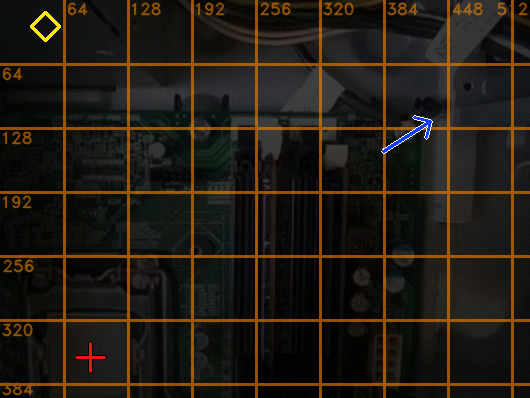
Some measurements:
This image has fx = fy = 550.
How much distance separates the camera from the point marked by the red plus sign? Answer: 192 millimetres
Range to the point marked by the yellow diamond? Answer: 94 millimetres
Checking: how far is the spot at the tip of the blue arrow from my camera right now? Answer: 206 millimetres
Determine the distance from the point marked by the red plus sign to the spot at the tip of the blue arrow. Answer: 150 millimetres
